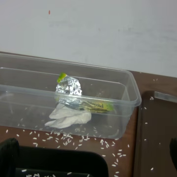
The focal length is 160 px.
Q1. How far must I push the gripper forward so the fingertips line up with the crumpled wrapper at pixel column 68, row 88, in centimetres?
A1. The remaining forward travel before the fingers are even with the crumpled wrapper at pixel column 68, row 88 is 26.1 cm.

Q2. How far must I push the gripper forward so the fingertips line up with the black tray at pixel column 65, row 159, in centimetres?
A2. The remaining forward travel before the fingers are even with the black tray at pixel column 65, row 159 is 9.2 cm.

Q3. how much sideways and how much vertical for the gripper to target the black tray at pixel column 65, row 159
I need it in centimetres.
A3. In its own frame, the gripper should go toward the black tray at pixel column 65, row 159 by 4.3 cm to the left and 12.3 cm down.

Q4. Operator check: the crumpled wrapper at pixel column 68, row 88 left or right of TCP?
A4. To center on the crumpled wrapper at pixel column 68, row 88, the arm must translate left.

